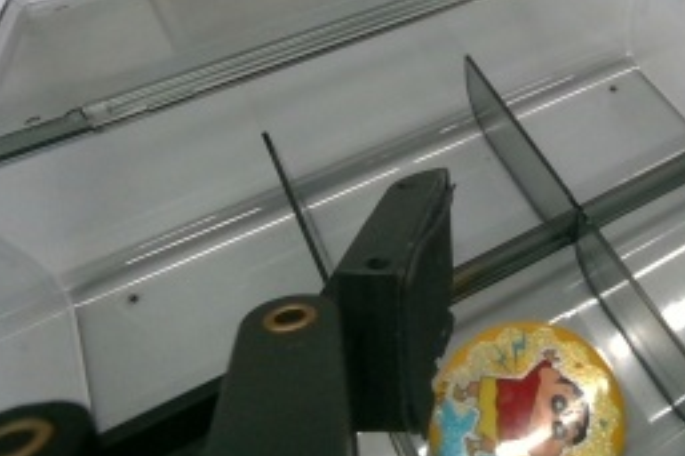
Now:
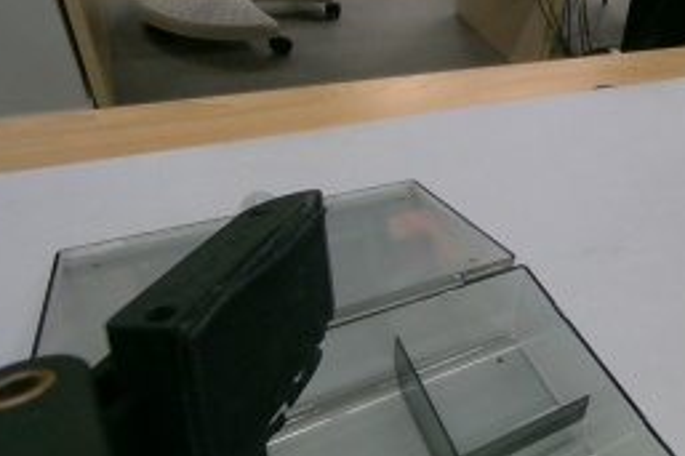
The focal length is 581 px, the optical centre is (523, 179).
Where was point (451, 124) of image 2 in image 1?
out of view
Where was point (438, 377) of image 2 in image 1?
[529, 112]
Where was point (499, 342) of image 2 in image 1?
[608, 67]
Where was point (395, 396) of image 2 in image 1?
[475, 138]
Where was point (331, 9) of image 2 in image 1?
out of view
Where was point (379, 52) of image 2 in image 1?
out of view
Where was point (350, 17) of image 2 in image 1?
out of view
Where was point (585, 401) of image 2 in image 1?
out of view
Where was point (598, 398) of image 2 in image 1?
out of view
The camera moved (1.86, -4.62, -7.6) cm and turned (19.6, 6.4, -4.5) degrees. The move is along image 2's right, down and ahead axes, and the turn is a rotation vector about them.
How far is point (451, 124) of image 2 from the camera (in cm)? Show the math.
In image 1: out of view, so can't triangulate
Depth ≈ 43.5 cm
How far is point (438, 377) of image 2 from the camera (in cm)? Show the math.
In image 1: (529, 112)
Lens distortion: small
Corrected for the turn = (529, 112) rotated by (-19.6, -6.4, 4.5) degrees = (460, 312)
Disparity in y = 312 - 377 = -65 px
Pixels from centre = 312 - 179 = 133 px
Depth = (focal length · move down - pixels from centre · move ahead) / disparity = (581 · (-4.62) - 133 · (-7.6)) / (-65) = (-2684.22 - (-1010.8)) / (-65) = -1673.42 / (-65) = 25.7 cm
